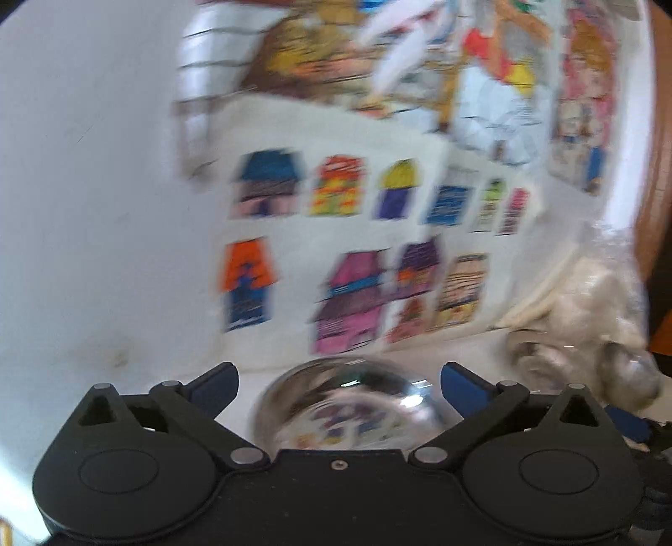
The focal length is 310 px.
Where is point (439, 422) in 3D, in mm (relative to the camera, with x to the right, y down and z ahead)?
(82, 109, 234)

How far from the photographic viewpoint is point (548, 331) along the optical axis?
16.32 inches

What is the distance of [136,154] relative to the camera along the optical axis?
6.31 inches

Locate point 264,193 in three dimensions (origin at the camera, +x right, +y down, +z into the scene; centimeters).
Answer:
(-5.3, -6.8, 21.1)

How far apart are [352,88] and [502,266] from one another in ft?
0.953

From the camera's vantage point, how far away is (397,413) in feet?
0.823

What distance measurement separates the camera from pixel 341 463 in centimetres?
5.8

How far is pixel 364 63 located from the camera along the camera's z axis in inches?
7.35

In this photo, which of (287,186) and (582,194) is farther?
(582,194)

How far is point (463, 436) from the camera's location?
2.57 inches

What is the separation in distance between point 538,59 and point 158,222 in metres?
0.418

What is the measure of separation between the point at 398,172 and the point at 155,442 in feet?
0.808

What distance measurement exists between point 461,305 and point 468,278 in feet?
0.115

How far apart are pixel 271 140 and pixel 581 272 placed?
443 mm

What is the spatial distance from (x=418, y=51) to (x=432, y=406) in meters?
0.297

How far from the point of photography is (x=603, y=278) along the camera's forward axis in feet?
1.082

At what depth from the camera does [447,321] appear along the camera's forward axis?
0.366m

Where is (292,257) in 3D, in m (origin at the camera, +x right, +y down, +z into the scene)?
(-0.037, -0.026, 0.246)

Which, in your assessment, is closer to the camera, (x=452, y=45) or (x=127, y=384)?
(x=452, y=45)

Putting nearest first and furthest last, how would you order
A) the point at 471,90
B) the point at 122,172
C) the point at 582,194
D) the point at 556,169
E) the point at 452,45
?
the point at 122,172
the point at 452,45
the point at 471,90
the point at 556,169
the point at 582,194

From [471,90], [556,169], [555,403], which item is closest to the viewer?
[555,403]

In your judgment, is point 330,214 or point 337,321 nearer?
point 330,214

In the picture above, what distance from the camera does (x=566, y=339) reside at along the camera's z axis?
0.387m
